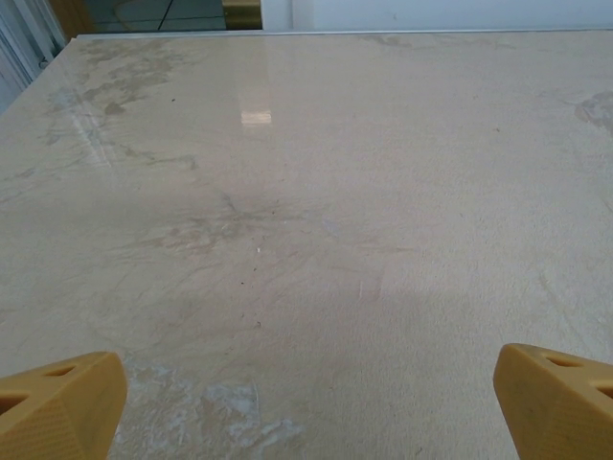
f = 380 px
Need depth of the surface at (598, 425) from the camera. [centimeters] Return JSON.
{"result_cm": 6.3}
Compared with the surface at (508, 129), is the surface at (67, 268) closer to the camera? Return JSON.
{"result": true}
Guess how far the surface at (277, 111) is from the lens. [centimeters] Return JSON.
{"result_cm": 29.0}
Could you estimate how far the surface at (543, 444) is from the camera? [centimeters] Return JSON.
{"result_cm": 7.7}
How far apart are the surface at (239, 34) and the surface at (277, 111) in real space, point to point? [centimeters] Return JSON.
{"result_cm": 14.7}
